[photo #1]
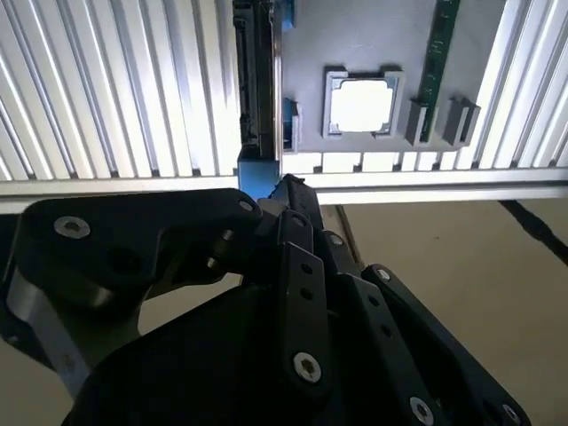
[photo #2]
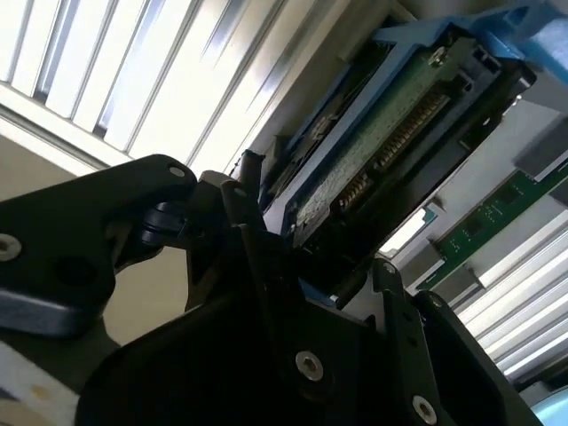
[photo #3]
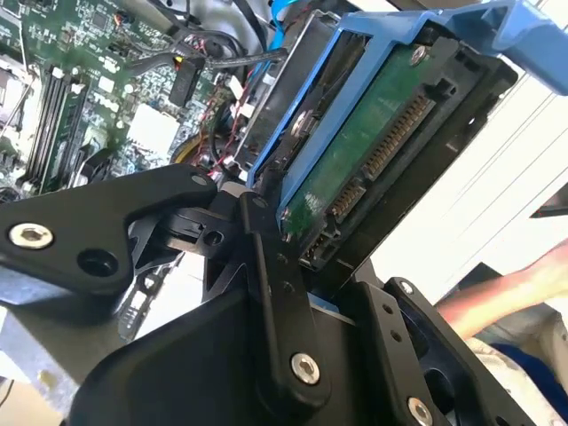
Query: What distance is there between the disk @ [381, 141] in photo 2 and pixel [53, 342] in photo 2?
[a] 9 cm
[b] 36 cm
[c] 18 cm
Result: a
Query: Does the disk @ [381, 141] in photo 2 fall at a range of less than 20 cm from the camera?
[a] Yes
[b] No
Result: a
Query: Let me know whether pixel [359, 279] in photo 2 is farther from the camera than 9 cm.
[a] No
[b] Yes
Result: b
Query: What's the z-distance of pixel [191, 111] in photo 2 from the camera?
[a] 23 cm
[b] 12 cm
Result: a
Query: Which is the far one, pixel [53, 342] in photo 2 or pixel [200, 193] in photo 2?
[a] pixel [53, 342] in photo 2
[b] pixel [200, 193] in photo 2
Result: b
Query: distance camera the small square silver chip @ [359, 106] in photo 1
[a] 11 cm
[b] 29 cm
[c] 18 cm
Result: b
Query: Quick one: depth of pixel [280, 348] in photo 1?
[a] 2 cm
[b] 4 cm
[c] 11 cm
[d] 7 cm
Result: d
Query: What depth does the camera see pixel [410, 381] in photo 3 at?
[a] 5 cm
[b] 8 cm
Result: b
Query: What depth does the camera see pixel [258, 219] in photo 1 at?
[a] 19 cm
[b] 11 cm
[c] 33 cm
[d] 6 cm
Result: b
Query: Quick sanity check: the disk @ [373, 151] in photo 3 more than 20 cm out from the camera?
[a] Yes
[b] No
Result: b
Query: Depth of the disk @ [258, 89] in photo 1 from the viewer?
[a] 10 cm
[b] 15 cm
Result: b
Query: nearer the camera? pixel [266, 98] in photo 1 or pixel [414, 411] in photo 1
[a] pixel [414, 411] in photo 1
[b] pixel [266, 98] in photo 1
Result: a
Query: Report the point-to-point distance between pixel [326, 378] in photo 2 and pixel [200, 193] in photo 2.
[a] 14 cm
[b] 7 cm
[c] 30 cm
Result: b
